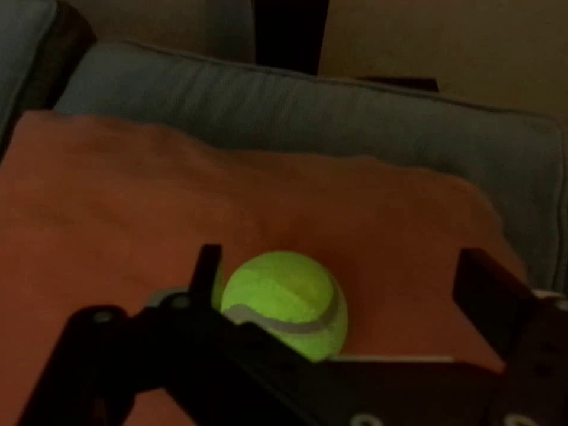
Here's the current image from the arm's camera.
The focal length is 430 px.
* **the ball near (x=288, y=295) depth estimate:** 8.4 inches
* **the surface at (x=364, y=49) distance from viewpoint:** 39.5 inches
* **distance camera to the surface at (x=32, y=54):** 18.3 inches
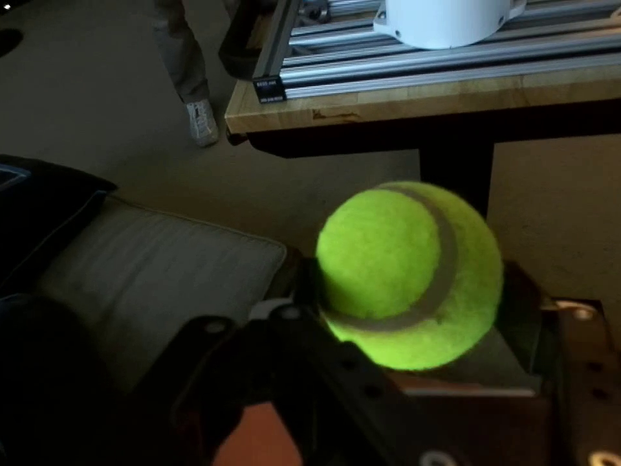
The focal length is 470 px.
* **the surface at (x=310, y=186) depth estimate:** 61.5 inches
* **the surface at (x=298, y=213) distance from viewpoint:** 58.9 inches
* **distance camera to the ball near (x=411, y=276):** 5.5 inches
